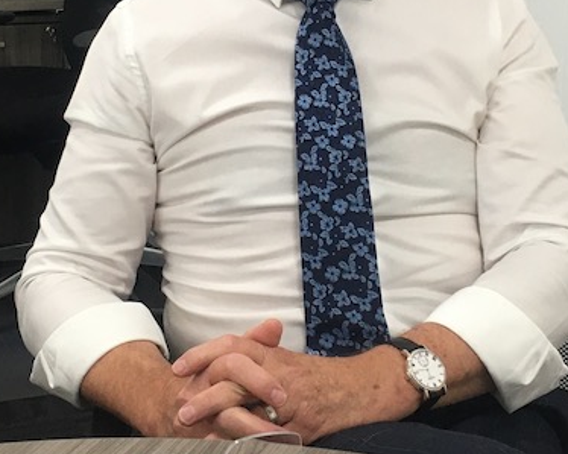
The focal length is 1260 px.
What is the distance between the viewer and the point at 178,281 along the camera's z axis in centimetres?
150

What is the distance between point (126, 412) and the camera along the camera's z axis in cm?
124

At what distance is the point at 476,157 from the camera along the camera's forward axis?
58.7 inches

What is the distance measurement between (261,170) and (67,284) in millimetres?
257

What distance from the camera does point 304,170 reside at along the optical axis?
4.67 ft

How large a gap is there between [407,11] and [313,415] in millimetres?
546

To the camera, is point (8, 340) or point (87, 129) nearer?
point (87, 129)

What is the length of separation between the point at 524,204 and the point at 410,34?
242mm

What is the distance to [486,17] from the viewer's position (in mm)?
1515

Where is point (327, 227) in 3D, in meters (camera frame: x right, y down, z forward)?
(0.05, 0.00, 1.41)

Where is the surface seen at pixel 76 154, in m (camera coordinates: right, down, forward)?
(-0.24, -0.08, 1.46)

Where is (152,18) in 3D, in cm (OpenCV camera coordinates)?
(-16, -25, 150)

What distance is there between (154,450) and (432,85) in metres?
0.69

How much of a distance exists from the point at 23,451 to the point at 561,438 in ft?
2.28

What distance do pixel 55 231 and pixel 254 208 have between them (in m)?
0.23

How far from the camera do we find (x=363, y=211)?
142 centimetres

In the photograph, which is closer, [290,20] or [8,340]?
[290,20]

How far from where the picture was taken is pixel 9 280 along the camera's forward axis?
321 centimetres

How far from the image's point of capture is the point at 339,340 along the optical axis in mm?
1417

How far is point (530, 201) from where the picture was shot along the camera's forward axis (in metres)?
1.43

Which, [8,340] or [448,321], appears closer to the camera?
[448,321]
